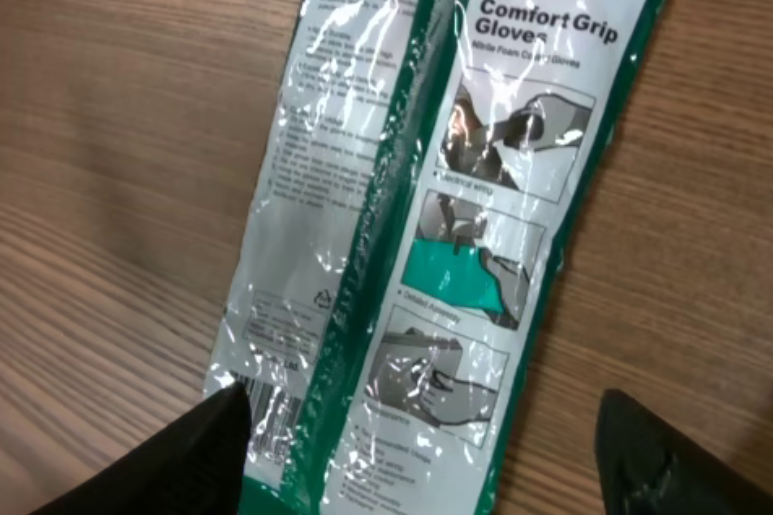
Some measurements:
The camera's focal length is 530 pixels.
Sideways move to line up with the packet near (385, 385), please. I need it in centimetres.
left by 1.5
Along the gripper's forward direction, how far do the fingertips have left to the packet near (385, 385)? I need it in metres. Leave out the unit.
0.089
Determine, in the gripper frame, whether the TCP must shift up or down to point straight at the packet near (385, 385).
down
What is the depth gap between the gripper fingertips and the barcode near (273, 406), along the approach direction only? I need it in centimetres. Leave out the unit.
9.8
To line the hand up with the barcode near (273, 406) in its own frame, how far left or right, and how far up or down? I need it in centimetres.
left by 6.4, down by 9.4
